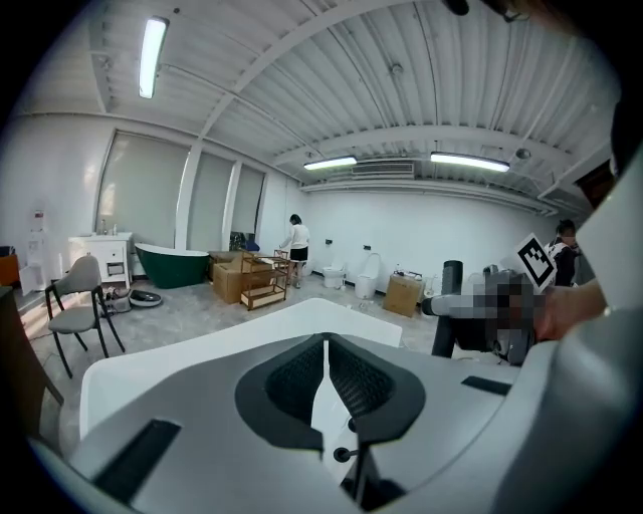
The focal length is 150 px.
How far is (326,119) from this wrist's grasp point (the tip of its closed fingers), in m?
2.827

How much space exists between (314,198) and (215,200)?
2816 millimetres

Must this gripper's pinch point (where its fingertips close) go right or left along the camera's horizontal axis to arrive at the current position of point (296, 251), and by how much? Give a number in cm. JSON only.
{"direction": "left", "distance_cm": 55.5}

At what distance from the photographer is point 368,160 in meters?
2.562

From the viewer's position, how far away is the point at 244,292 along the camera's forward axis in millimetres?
2038

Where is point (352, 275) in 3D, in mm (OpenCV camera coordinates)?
(752, 472, 3946)

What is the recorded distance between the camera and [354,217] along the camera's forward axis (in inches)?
153.61

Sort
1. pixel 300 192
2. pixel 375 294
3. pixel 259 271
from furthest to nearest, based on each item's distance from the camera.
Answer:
1. pixel 300 192
2. pixel 375 294
3. pixel 259 271

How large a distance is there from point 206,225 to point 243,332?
10.224 ft

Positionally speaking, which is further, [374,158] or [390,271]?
[390,271]

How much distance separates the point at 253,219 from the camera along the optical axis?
370.5 cm

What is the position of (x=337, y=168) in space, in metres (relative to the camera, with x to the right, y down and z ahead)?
(0.336, -2.248, 3.470)

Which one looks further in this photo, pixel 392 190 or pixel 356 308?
pixel 392 190

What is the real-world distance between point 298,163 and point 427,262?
3842mm

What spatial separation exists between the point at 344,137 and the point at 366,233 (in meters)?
2.241

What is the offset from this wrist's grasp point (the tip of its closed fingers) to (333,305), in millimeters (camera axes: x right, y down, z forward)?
(71, 352, 1134)

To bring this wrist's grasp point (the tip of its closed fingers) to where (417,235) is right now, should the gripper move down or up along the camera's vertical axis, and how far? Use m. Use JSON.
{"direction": "up", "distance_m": 0.555}

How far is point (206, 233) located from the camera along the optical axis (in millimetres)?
2814

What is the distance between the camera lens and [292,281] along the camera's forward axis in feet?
11.006

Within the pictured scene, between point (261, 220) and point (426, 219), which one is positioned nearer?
point (426, 219)

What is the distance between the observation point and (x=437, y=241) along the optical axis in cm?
282.8

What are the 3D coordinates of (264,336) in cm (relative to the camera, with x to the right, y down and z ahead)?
(-37.0, 49.8, 85.7)

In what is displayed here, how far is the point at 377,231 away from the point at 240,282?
312.0cm

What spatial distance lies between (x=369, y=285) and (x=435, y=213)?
2.192m

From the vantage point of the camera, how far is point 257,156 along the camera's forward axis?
116.60 inches

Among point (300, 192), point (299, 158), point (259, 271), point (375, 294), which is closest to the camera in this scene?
point (259, 271)

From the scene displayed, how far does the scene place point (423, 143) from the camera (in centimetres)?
186.6
